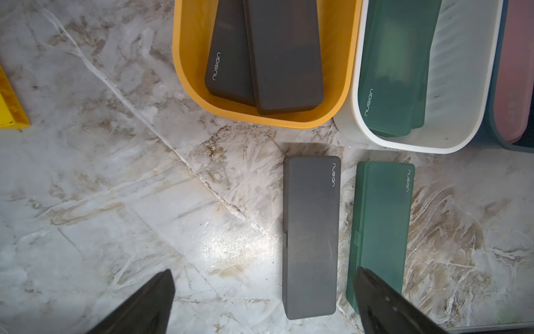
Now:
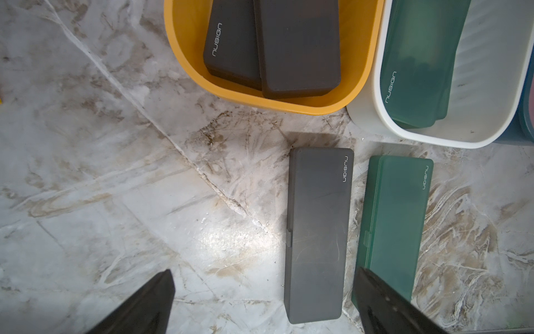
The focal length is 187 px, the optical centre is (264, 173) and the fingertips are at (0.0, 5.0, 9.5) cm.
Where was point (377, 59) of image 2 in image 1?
[354, 78]
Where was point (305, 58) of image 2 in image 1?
[292, 80]
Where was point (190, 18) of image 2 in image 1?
[194, 49]
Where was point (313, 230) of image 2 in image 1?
[306, 231]
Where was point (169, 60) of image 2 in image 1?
[175, 83]
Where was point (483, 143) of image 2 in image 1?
[456, 148]
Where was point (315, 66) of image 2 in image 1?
[301, 87]
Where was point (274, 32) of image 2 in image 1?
[265, 60]
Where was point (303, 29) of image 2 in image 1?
[289, 56]
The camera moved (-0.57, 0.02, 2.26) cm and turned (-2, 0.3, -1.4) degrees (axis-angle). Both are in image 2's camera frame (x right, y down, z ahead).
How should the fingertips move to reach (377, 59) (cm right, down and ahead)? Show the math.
Match in image 1: (354, 78)
Lens distortion: small
Corrected for the turn = (354, 78) rotated by (2, -0.3, 1.4) degrees = (357, 72)
Parallax in x = 357 - 377 = -20 px
Pixels from centre = 357 - 264 = 93 px
Depth = (focal length · move right - pixels from centre · move ahead) / parallax = (187 · (-0.57) - 93 · 2.26) / (-20) = (-106.59 - 210.18) / (-20) = -316.77 / (-20) = 15.8 cm
Right of the camera ≈ 9.6 cm
Down from the camera ≈ -9.0 cm
From the fingertips = (right, down, depth) - fingertips = (9.6, -9.0, 15.8) - (0.0, 5.0, 9.5) = (9.6, -14.0, 6.3) cm
Between the fingers? no
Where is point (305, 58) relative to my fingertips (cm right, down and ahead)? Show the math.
Match in image 1: (292, 80)
Lens distortion: small
Corrected for the turn = (292, 80) rotated by (2, -0.3, 1.4) degrees = (294, 73)
Parallax in y = 73 - 58 = 15 px
Pixels from centre = 73 - 173 = -100 px
Depth = (focal length · move down - pixels from centre · move ahead) / parallax = (187 · 0.02 - (-100) · 2.26) / 15 = (3.74 - (-226)) / 15 = 229.74 / 15 = 15.3 cm
Right of the camera ≈ 3.4 cm
Down from the camera ≈ -8.8 cm
From the fingertips = (right, down, depth) - fingertips = (3.4, -8.8, 15.3) - (0.0, 5.0, 9.5) = (3.4, -13.8, 5.8) cm
Between the fingers? no
